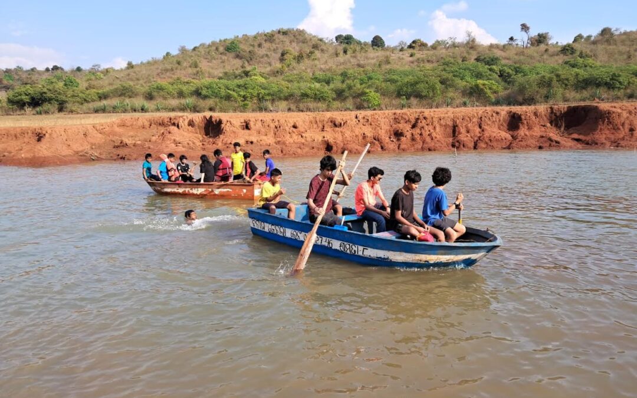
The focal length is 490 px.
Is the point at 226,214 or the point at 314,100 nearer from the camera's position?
the point at 226,214

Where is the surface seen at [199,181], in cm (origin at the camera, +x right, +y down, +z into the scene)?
(-357, -51, 1470)

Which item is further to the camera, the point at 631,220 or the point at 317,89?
the point at 317,89

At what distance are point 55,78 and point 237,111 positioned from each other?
96.8 feet

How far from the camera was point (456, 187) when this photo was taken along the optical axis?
1552cm

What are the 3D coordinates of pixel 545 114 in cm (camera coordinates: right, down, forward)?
(1303, -483, 2816)

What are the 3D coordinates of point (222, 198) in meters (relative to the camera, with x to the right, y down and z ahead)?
(-2.80, -0.02, 14.36)

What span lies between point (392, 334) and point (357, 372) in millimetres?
919

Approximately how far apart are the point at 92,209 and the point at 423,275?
9.48 m

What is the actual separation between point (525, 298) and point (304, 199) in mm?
7883

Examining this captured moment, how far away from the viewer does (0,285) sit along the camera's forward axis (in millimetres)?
7320

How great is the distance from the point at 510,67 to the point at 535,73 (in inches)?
137

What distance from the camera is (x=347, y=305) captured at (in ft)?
21.0

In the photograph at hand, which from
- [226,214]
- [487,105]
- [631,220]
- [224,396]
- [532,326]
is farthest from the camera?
[487,105]

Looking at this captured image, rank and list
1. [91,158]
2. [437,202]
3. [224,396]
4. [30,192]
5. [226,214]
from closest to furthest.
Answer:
[224,396]
[437,202]
[226,214]
[30,192]
[91,158]

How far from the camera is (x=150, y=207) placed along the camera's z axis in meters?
13.3

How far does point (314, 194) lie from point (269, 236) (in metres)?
1.55

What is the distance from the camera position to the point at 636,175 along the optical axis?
16359 millimetres

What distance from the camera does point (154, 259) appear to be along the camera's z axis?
27.9 ft

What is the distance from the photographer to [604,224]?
999 cm

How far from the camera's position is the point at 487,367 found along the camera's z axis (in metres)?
4.84

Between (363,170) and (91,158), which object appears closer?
(363,170)

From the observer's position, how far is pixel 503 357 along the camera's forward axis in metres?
5.00
